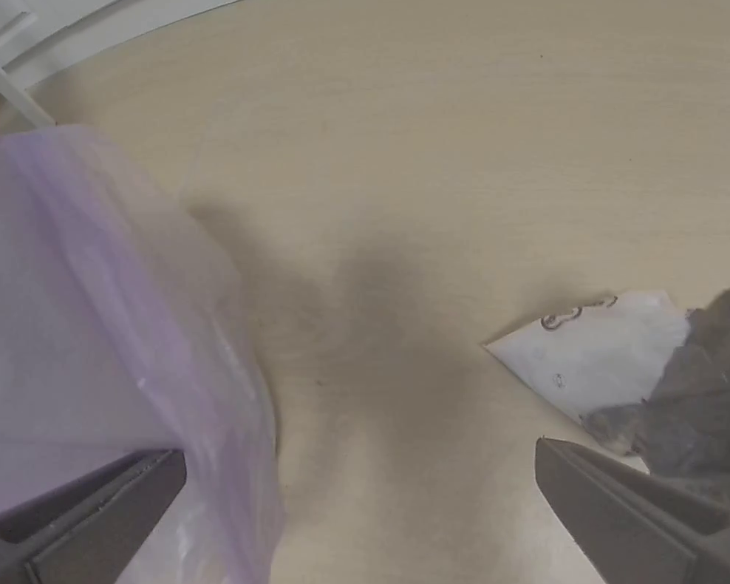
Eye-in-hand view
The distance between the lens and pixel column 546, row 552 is 19 cm.
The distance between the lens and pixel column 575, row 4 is 34 cm.
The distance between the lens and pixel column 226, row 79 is 42 cm.
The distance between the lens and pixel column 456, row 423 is 23 cm.
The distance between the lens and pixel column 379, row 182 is 31 cm.
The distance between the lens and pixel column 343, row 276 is 29 cm.
